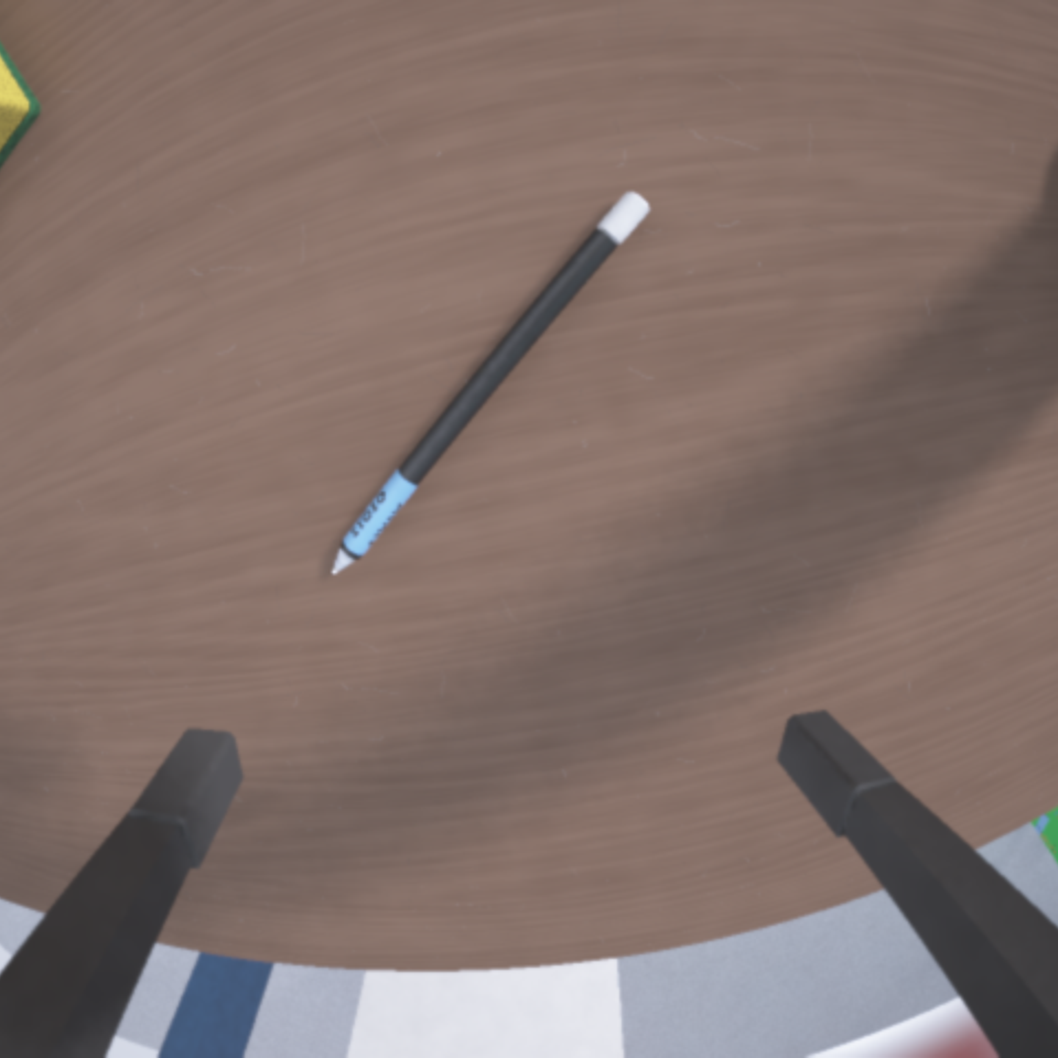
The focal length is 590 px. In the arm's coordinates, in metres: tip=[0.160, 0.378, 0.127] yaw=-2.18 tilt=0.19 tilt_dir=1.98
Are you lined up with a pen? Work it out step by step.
Pen: at (492, 373)
Going straight down, the gripper lands at: (521, 501)
Gap right in the picture ~ -0.009 m
Gap up in the picture ~ 0.040 m
Picture right, in the arm's axes = (cos(yaw), sin(yaw)) = (cos(-2.18), sin(-2.18)) = (-0.572, -0.820)
Picture up, in the arm's axes = (-sin(yaw), cos(yaw)) = (0.820, -0.572)
Move = gap right * picture right + gap up * picture up = -0.009 * (-0.572, -0.820) + 0.040 * (0.820, -0.572) = (0.038, -0.015) m
Goal = tip + move = (0.160, 0.378) + (0.038, -0.015) = (0.198, 0.363) m
Length of the move = sqrt(0.038**2 + (-0.015)**2) = 0.041 m
Lined up (within 0.02 m)? 0.041 >= 0.02, so no
